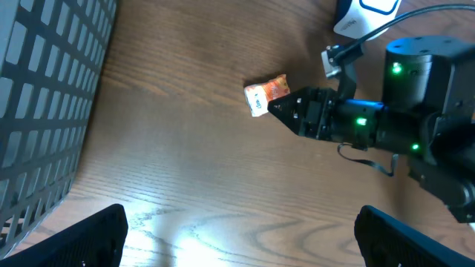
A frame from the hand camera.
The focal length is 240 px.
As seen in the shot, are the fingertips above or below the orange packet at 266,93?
below
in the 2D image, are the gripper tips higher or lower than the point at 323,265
higher
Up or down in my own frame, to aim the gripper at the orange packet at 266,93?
down
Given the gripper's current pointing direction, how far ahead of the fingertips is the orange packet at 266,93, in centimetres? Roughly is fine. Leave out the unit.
32
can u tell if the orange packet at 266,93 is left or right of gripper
right
